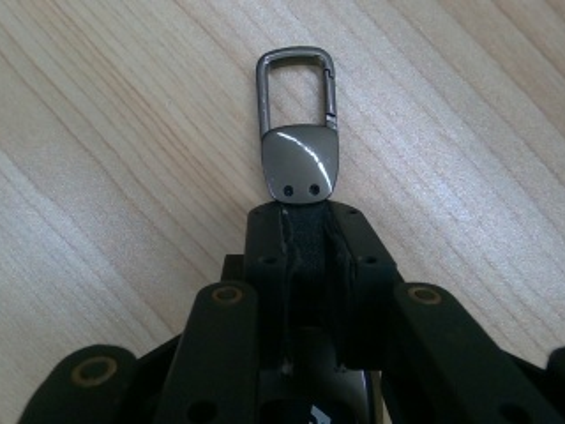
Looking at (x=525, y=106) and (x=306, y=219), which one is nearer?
(x=306, y=219)

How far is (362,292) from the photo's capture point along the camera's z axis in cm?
7.2

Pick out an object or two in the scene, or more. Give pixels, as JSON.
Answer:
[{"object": "keychain clip", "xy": [297, 124]}]

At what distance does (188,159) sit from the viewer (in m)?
0.11

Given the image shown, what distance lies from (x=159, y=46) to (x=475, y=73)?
0.09 m

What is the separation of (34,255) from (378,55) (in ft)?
0.38

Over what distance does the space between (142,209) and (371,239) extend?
0.221 feet

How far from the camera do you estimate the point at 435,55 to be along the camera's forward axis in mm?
109

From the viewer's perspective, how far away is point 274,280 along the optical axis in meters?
0.07

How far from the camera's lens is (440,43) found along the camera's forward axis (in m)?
0.11

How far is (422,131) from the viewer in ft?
0.36

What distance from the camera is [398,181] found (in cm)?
11.1

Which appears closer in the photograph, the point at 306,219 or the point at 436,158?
the point at 306,219

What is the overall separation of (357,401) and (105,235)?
0.266 ft

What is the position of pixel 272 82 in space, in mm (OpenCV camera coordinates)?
(-3, -37, 109)

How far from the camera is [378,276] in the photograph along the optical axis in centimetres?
7.1

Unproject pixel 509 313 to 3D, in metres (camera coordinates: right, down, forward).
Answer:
(0.066, 0.029, 0.113)
